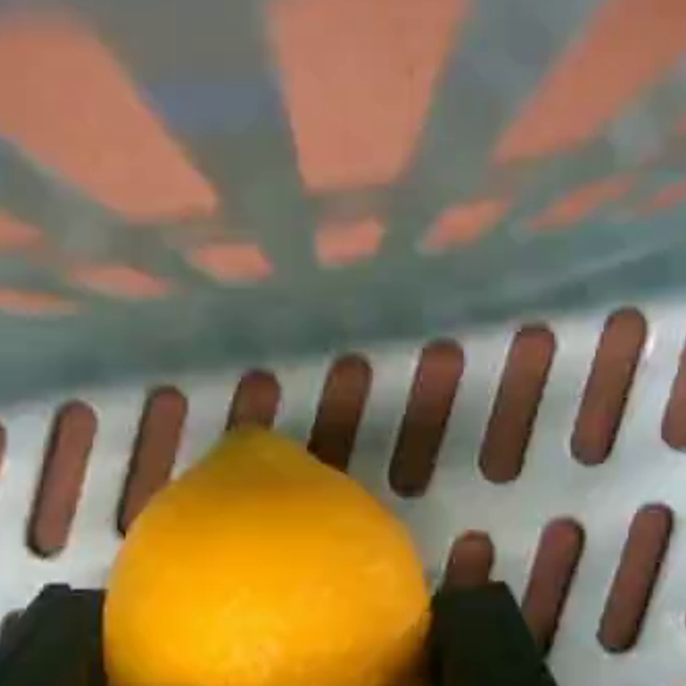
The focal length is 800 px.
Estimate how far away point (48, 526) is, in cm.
19.0
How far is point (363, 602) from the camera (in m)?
0.12
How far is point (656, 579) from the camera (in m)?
0.19
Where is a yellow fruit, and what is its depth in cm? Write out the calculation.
Pixel: (266, 610)
Opposite edges: (104, 635), (425, 635)
Size in the image = 425 - 104 = 321 px
True size ~ 5.1 cm
Distance from the camera = focal length * true size / size in the image = 800 * 5.1 / 321 = 12.7 cm
